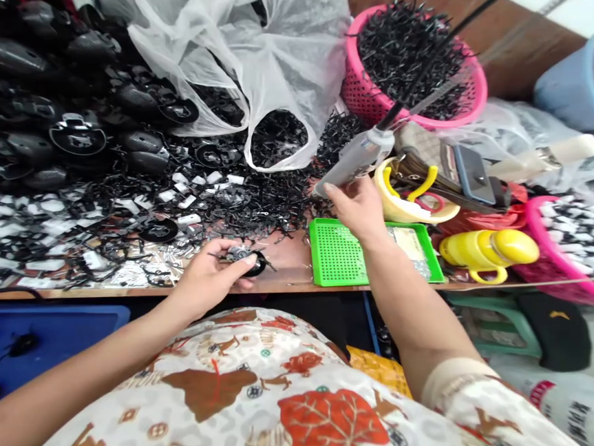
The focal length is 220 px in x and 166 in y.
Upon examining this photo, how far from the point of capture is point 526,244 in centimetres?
39.7

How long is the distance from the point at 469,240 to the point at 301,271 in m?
0.338

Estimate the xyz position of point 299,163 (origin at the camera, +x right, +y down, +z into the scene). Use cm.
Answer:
(0.5, -14.8, 40.4)

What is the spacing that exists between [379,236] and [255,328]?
8.71 inches

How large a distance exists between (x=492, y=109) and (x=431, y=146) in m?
0.246

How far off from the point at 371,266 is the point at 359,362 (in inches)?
17.38

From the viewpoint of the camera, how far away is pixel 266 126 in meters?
0.424

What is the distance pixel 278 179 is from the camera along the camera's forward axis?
40.1 cm

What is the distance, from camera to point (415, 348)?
272 millimetres

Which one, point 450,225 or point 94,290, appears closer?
point 94,290

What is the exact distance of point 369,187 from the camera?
0.969ft

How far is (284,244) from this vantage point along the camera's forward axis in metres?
0.388

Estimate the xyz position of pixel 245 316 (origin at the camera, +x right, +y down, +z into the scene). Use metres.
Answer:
(-0.079, 0.190, 0.337)

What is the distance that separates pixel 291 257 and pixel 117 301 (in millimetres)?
347

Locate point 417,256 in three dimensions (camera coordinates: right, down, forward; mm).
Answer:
(239, 88, 445)

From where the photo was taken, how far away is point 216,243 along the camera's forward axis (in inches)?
11.22

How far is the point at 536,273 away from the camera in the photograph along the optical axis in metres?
0.496

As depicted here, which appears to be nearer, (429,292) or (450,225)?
(429,292)

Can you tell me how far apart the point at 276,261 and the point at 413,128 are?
40.6 centimetres

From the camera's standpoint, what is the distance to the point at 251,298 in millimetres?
510
